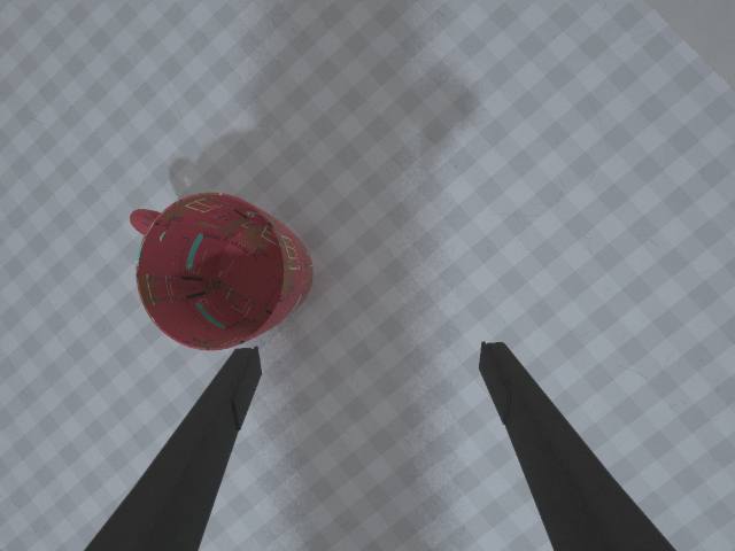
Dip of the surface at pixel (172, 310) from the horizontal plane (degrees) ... 87
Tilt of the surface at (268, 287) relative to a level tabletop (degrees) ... 0
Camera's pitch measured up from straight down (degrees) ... 6
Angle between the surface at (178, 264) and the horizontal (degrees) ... 86
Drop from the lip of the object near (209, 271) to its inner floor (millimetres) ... 69
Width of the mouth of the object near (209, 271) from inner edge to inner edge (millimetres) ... 74
